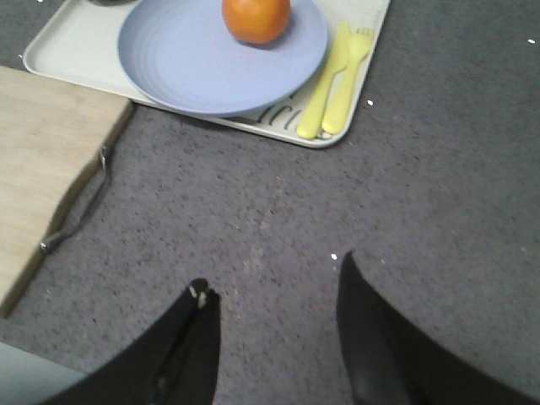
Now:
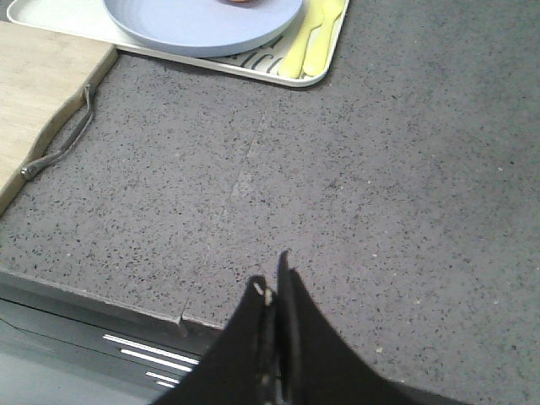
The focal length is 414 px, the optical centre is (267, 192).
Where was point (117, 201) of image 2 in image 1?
[131, 277]
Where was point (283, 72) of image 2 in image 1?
[300, 133]
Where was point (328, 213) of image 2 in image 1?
hidden
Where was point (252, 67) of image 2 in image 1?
[269, 122]
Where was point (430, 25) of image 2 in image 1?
[463, 66]
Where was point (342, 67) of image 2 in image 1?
[365, 120]
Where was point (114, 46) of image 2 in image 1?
[130, 101]
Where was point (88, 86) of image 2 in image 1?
[103, 148]
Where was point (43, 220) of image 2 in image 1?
[61, 297]
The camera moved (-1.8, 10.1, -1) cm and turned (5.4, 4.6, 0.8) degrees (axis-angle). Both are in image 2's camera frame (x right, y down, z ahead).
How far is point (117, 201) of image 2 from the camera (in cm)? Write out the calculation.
In image 1: (131, 277)
Lens distortion: small
Corrected for the turn = (131, 277) rotated by (-5.4, -4.6, -0.8) degrees = (91, 324)
Shift in y = 324 - 201 = 123 px
Pixels from centre = 324 - 192 = 132 px
Depth = (focal length * move down - pixels from centre * move ahead) / shift = (414 * 10.1 - 132 * (-1)) / 123 = (4181.4 - (-132)) / 123 = 4313.4 / 123 = 35.1 cm
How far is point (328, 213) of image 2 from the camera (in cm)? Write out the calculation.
In image 1: hidden, so can't triangulate
Depth by eye: about 34.9 cm
